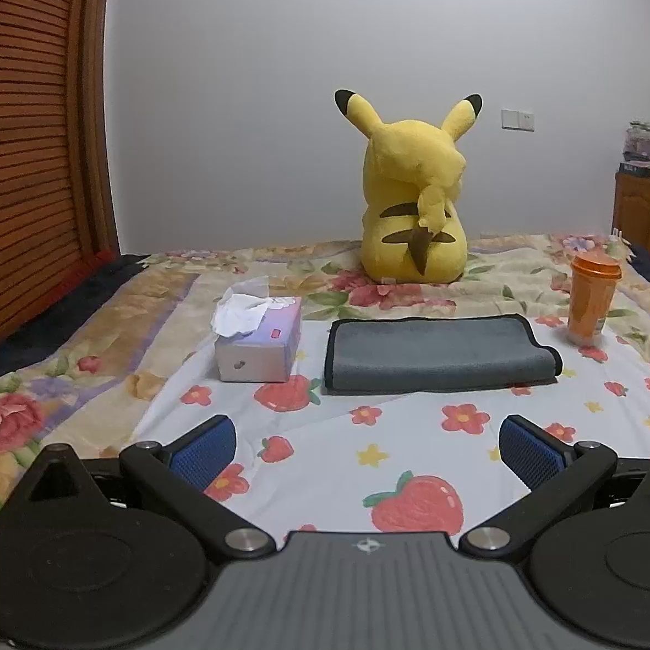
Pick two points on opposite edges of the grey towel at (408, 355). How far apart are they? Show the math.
Real size ≈ 29.7 cm
Edges: (325, 358), (557, 351)
Size in the image = √((557 − 325)² + (358 − 351)²) = 232 px
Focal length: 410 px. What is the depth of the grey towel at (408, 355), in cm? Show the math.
Distance from the camera = focal length × real size ÷ size in the image = 410 × 29.7 ÷ 232 = 52.5 cm
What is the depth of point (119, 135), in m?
1.528
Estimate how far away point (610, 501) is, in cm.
8.4
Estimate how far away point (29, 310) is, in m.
0.582
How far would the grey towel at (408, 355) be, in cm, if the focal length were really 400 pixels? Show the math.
Distance from the camera = focal length × real size ÷ size in the image = 400 × 29.7 ÷ 232 = 51.2 cm
